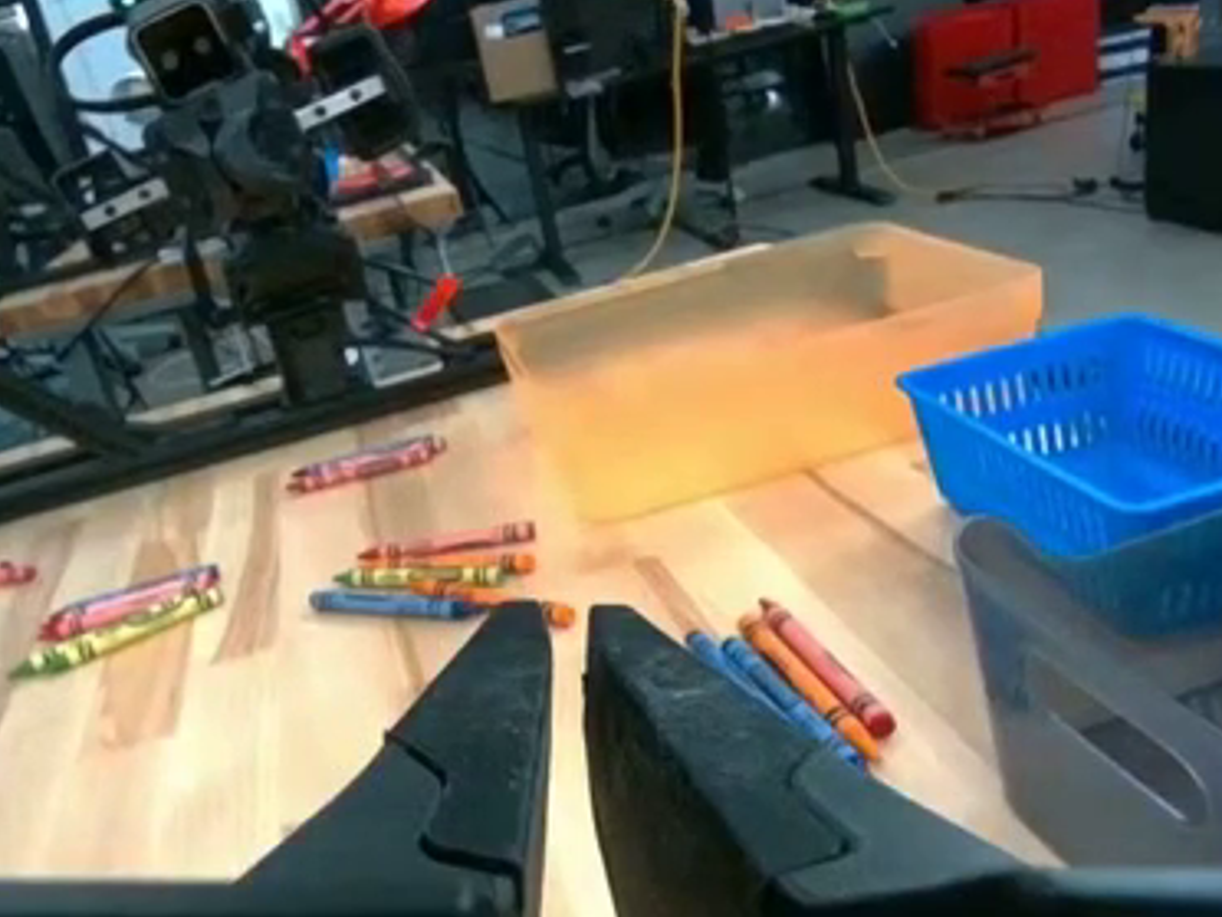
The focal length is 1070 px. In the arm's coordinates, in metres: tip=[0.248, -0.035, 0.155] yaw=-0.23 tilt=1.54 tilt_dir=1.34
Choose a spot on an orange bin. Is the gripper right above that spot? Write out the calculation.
Orange bin: pixel (704, 376)
Spot straight below the gripper: below the image
Offset right in the image ≈ 0.070 m
Offset up in the image ≈ 0.382 m
Image right, in the arm's axes = (cos(yaw), sin(yaw)) = (cos(-0.23), sin(-0.23)) = (0.974, -0.228)
Image up, in the arm's axes = (-sin(yaw), cos(yaw)) = (0.228, 0.974)
Move = offset right × image right + offset up × image up = 0.070 × (0.974, -0.228) + 0.382 × (0.228, 0.974) = (0.155, 0.356) m
Goal = tip + move = (0.248, -0.035) + (0.155, 0.356) = (0.403, 0.321) m
Length of the move = √(0.155² + 0.356²) = 0.388 m
Lined up (within 0.02 m)? 0.388 ≥ 0.02, so no
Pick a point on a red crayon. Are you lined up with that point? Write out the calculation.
Red crayon: pixel (872, 714)
Spot straight below the gripper: below the image
Offset right in the image ≈ 0.080 m
Offset up in the image ≈ 0.194 m
Image right, in the arm's axes = (cos(yaw), sin(yaw)) = (cos(-0.23), sin(-0.23)) = (0.974, -0.228)
Image up, in the arm's axes = (-sin(yaw), cos(yaw)) = (0.228, 0.974)
Move = offset right × image right + offset up × image up = 0.080 × (0.974, -0.228) + 0.194 × (0.228, 0.974) = (0.122, 0.171) m
Goal = tip + move = (0.248, -0.035) + (0.122, 0.171) = (0.370, 0.136) m
Length of the move = √(0.122² + 0.171²) = 0.210 m
Lined up (within 0.02 m)? 0.210 ≥ 0.02, so no
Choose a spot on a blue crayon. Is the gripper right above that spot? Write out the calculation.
Blue crayon: pixel (333, 603)
Spot straight below the gripper: below the image
Offset right in the image ≈ -0.121 m
Offset up in the image ≈ 0.353 m
Image right, in the arm's axes = (cos(yaw), sin(yaw)) = (cos(-0.23), sin(-0.23)) = (0.974, -0.228)
Image up, in the arm's axes = (-sin(yaw), cos(yaw)) = (0.228, 0.974)
Move = offset right × image right + offset up × image up = -0.121 × (0.974, -0.228) + 0.353 × (0.228, 0.974) = (-0.037, 0.371) m
Goal = tip + move = (0.248, -0.035) + (-0.037, 0.371) = (0.211, 0.336) m
Length of the move = √((-0.037)² + 0.371²) = 0.373 m
Lined up (within 0.02 m)? 0.373 ≥ 0.02, so no
